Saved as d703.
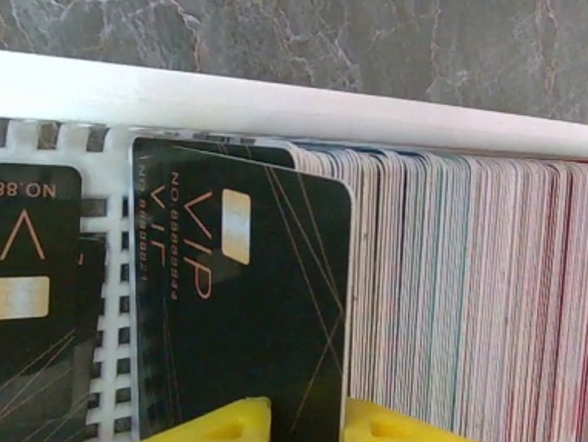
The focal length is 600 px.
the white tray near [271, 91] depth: 0.104 m
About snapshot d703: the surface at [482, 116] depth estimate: 0.133 m
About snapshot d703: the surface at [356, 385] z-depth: 0.104 m
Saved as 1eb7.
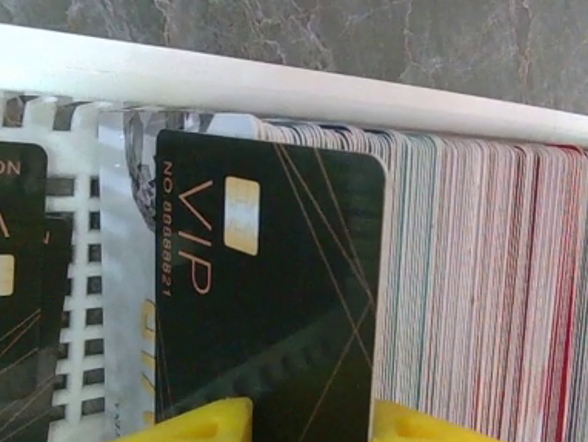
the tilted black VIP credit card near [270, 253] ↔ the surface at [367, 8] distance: 0.106 m
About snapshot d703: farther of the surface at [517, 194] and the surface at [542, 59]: The surface at [542, 59]
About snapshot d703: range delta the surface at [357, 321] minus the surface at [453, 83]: -0.081 m
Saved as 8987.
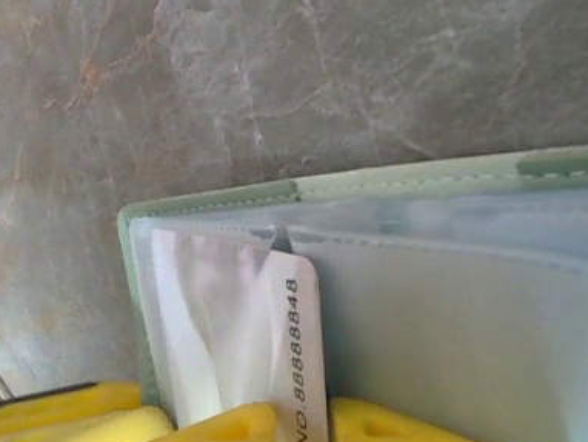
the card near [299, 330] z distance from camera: 0.087 m
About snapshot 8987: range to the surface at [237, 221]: 0.106 m
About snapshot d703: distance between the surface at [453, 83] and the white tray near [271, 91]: 0.098 m
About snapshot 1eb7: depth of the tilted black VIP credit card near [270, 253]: 0.088 m
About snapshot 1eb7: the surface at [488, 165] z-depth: 0.122 m
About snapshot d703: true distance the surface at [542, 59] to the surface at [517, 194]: 0.107 m
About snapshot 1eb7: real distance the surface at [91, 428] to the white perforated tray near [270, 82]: 0.090 m
